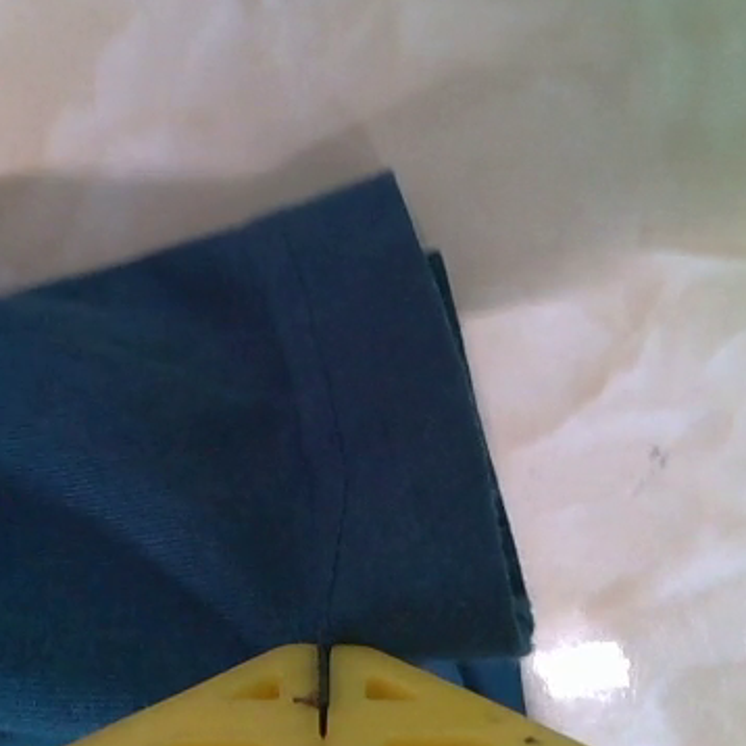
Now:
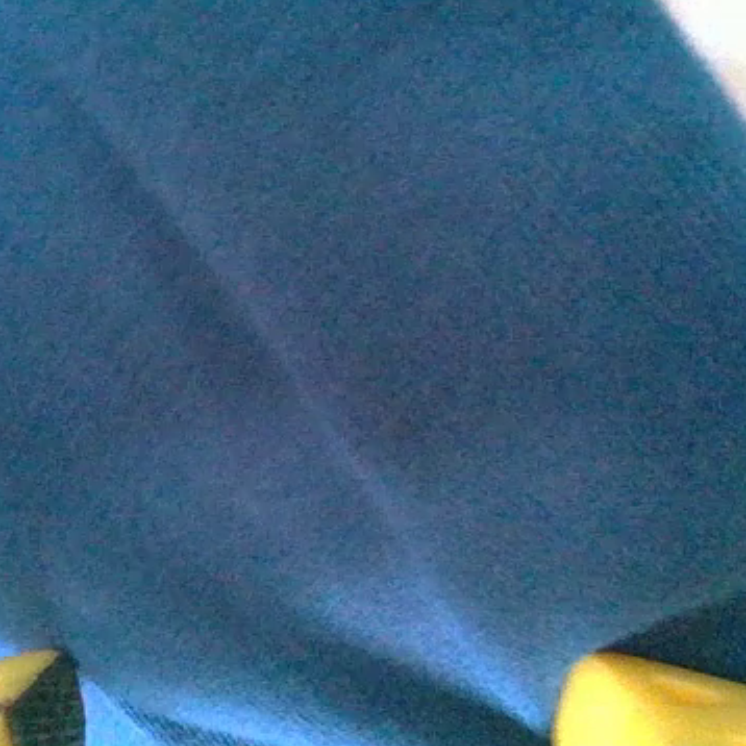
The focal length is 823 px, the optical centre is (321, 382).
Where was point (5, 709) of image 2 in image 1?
on the gripper
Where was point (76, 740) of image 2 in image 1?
on the gripper
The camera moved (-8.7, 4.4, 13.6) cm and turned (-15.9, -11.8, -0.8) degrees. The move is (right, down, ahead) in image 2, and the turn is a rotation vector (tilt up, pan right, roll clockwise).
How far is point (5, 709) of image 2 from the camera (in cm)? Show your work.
In image 1: it moves with the camera, so can't triangulate
Depth by eye ≈ 7.6 cm
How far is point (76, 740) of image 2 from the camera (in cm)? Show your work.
In image 1: it moves with the camera, so can't triangulate
Depth by eye ≈ 9.2 cm
